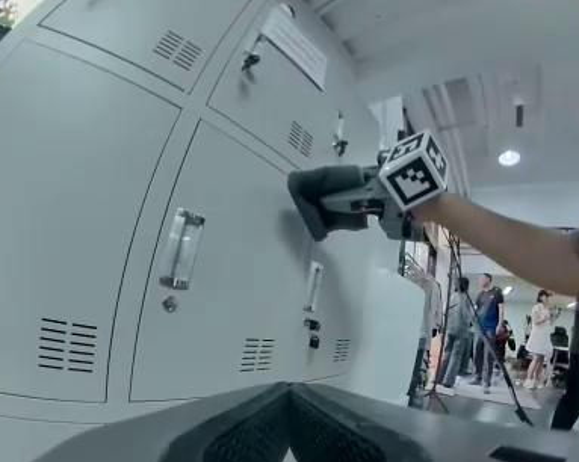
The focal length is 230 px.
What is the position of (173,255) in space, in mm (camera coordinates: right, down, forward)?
(-157, 30, 286)

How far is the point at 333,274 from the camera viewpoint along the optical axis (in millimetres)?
537

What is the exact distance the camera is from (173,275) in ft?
0.924

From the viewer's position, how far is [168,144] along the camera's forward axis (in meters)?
0.297

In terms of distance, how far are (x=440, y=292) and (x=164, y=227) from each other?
3.040m

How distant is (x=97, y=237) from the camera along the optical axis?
8.75 inches

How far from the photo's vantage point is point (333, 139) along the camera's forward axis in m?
0.591

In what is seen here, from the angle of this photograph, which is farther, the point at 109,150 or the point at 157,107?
the point at 157,107

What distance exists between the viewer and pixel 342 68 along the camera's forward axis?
1.552 metres

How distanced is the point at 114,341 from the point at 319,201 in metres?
0.368

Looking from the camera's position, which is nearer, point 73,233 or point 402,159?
point 73,233

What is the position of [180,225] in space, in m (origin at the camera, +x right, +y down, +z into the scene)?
(-0.149, -0.011, 0.298)

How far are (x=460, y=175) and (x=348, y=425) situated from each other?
752.3 cm

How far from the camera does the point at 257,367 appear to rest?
1.166 feet

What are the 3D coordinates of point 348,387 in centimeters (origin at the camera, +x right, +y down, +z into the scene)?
(18.1, 45.6, 56.2)

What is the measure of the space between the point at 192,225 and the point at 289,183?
0.168 metres

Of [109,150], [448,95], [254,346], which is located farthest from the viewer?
[448,95]

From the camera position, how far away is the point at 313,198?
0.387 meters

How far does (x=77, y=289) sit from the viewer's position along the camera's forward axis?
0.197 metres

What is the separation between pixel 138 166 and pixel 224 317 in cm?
24.9

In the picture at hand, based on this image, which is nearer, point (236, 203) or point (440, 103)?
point (236, 203)

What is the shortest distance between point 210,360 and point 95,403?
0.174 meters

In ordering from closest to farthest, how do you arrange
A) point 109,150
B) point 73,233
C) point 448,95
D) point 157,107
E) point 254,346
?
point 73,233 < point 109,150 < point 157,107 < point 254,346 < point 448,95
